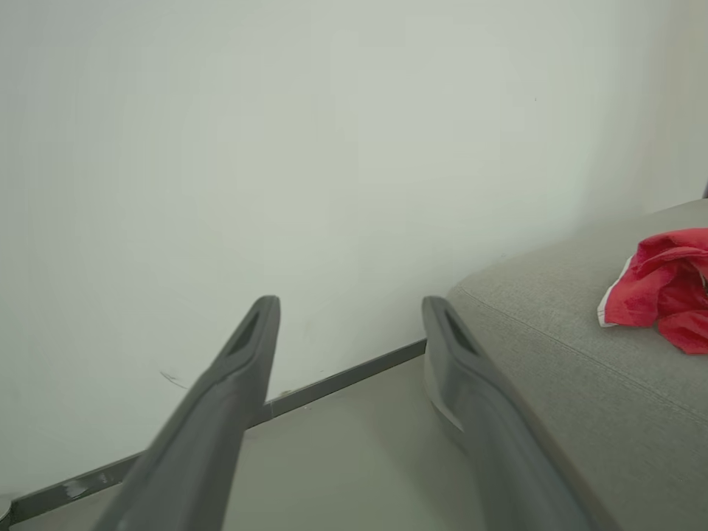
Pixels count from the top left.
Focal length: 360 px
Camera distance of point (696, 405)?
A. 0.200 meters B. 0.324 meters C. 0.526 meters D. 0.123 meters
B
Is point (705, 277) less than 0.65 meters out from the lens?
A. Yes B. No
A
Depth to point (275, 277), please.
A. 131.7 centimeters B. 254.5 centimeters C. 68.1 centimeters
C
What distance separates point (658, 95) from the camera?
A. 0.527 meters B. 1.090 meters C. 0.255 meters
B
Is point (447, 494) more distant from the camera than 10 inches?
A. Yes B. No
A
